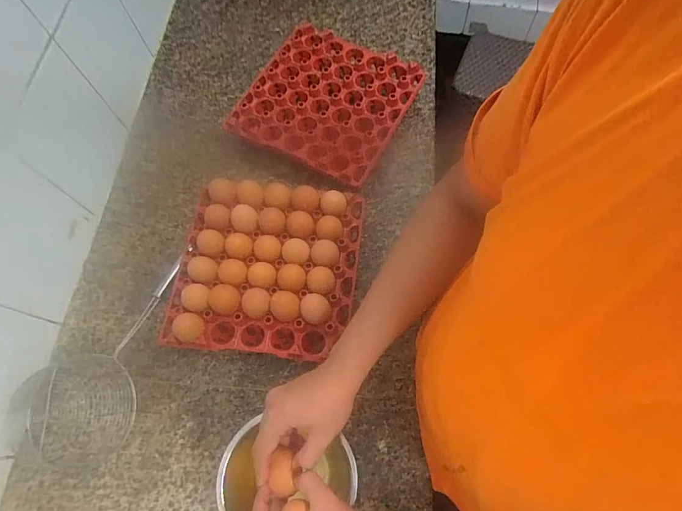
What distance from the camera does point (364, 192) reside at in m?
0.70

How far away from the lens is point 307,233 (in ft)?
2.07

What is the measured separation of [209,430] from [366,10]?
93.7 cm

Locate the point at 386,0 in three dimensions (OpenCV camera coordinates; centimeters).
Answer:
(10.9, -59.1, 94.1)

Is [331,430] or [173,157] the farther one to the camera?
[173,157]

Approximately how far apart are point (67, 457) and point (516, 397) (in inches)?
25.12

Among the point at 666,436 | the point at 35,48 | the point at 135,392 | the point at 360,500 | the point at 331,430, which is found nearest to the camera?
the point at 666,436

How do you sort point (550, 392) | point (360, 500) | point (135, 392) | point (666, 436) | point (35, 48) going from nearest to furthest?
1. point (666, 436)
2. point (550, 392)
3. point (360, 500)
4. point (135, 392)
5. point (35, 48)

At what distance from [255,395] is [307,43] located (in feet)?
2.22

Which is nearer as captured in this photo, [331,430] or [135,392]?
[331,430]

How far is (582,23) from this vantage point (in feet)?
0.74

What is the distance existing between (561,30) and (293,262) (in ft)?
1.50

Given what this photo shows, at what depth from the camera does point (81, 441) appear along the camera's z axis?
563mm

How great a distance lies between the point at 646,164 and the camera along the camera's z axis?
0.18 metres

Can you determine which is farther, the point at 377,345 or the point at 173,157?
the point at 173,157

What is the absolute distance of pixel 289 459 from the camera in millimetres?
423

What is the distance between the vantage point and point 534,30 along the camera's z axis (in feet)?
4.22

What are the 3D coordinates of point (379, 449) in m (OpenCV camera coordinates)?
(0.057, 0.286, 0.531)

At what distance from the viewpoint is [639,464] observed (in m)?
0.18

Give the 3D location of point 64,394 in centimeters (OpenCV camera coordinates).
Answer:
(-42.7, 21.7, 59.0)

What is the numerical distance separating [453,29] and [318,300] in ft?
3.76

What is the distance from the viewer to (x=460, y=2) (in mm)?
1221

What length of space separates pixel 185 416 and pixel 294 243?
1.031ft
